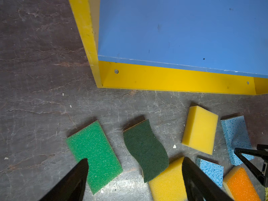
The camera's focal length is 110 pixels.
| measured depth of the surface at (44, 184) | 0.220 m |
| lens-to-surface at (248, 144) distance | 0.330 m |
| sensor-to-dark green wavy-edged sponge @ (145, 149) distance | 0.247 m |
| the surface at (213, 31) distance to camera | 0.178 m |
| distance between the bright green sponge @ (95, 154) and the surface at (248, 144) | 0.426 m |
